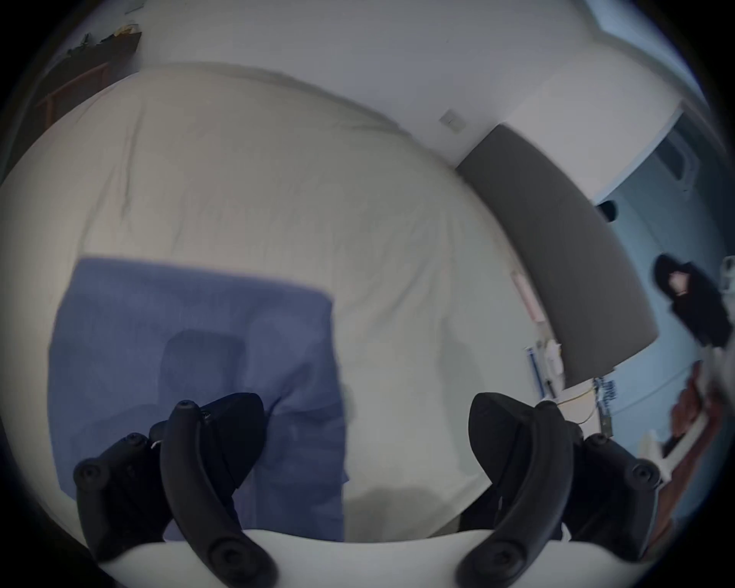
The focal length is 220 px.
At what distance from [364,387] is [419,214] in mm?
410

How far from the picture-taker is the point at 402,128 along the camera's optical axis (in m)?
1.055

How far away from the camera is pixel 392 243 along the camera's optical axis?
347 millimetres

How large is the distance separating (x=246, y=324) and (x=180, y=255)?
3.78 inches

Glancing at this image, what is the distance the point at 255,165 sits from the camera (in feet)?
0.844

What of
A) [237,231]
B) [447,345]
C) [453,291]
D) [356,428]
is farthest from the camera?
[453,291]

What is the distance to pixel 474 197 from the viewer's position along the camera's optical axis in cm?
113.8

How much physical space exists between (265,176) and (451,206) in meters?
0.634

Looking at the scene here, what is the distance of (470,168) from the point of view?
1.186 meters

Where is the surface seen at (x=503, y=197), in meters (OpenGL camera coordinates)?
(0.759, 0.546, -0.985)

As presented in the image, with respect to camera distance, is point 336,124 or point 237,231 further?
point 336,124

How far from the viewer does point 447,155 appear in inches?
49.09

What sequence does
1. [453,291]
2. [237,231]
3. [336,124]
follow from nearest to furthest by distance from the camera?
[237,231], [453,291], [336,124]

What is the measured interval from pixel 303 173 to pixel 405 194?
272mm

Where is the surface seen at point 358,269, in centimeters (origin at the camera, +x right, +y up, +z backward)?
(-1.1, 3.2, -27.3)

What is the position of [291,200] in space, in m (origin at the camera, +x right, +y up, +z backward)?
(-0.103, 0.127, -0.264)

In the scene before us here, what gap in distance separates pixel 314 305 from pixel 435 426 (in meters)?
0.197

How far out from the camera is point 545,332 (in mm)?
663

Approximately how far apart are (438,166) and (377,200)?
2.983ft

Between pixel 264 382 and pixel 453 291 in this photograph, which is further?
pixel 453 291

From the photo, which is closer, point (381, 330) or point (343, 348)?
point (343, 348)

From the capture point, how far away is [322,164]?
353 millimetres

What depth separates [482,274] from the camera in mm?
540
